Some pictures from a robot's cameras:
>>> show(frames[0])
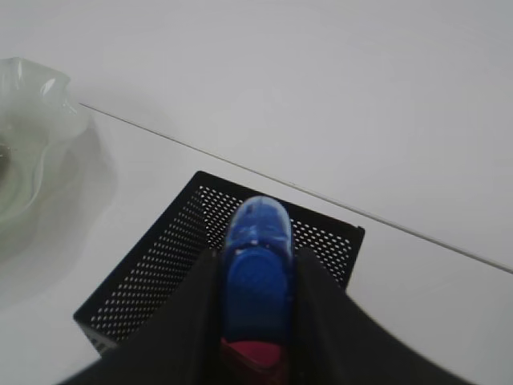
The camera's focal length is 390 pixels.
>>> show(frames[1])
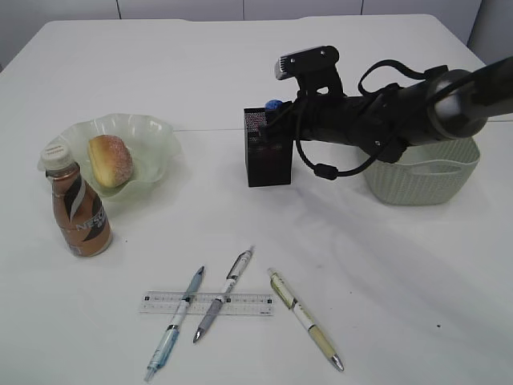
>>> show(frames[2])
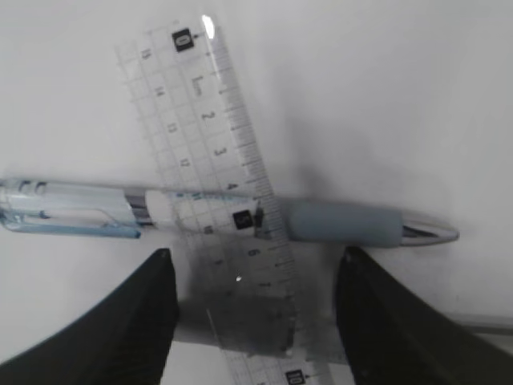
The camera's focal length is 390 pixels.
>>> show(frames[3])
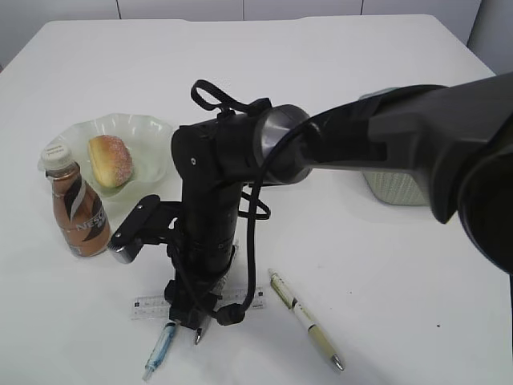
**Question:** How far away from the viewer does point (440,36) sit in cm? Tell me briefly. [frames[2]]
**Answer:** Its depth is about 10.5cm.

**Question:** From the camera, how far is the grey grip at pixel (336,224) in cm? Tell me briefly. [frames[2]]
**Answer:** Somewhere near 11.0cm.

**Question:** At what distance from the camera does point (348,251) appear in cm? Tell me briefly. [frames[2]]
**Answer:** Approximately 11.2cm.

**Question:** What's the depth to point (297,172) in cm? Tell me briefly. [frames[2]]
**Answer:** Its depth is about 11.7cm.

